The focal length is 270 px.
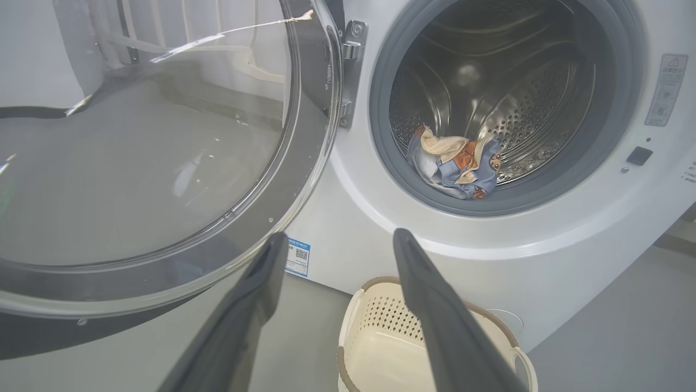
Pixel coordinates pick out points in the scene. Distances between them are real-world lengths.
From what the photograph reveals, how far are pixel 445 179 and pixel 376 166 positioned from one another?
0.391 ft

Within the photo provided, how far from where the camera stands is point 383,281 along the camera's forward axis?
48.0 cm

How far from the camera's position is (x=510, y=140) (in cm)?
41.9

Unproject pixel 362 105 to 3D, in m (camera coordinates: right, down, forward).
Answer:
(0.021, -0.119, 0.380)

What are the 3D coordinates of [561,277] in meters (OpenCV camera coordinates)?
(0.339, 0.140, 0.409)

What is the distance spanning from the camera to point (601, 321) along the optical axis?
62.7 centimetres

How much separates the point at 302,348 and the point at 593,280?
0.50 metres

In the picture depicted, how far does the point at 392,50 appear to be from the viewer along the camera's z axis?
0.33 m

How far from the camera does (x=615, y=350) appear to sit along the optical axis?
561 millimetres

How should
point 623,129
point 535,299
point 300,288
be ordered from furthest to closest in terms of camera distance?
point 300,288
point 535,299
point 623,129

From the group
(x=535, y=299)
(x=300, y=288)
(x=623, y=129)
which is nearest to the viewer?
(x=623, y=129)

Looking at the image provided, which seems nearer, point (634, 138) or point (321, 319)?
point (634, 138)

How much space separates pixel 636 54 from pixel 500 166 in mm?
201

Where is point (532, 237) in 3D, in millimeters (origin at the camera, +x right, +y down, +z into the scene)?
(287, 76, 405)

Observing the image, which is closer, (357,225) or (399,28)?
(399,28)

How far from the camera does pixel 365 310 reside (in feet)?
1.57

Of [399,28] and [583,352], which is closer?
[399,28]

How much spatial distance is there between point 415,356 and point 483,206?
326 mm

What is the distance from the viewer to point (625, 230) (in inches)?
13.66

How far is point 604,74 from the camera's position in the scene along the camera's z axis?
0.990 feet

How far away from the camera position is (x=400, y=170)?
412mm

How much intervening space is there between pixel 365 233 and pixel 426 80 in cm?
38.6

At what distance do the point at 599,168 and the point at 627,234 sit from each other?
107mm
